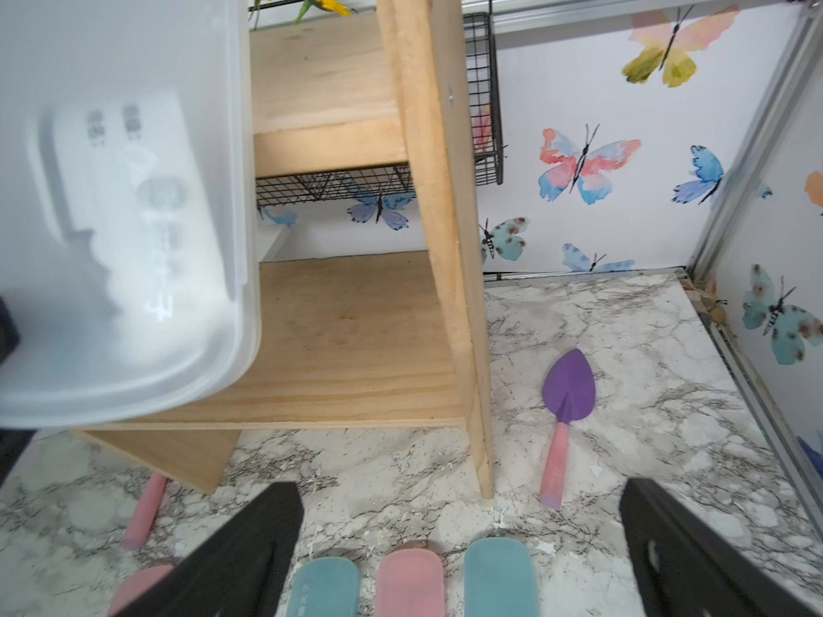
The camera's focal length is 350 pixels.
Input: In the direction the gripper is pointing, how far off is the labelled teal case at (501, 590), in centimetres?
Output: Roughly 14.1 centimetres.
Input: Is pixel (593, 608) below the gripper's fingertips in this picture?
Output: Yes.
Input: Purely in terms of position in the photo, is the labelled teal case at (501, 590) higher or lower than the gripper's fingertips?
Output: Lower.
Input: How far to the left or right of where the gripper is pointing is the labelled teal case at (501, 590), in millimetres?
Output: Right 52 millimetres.
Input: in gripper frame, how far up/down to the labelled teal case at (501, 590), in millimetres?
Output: Down 327 millimetres.
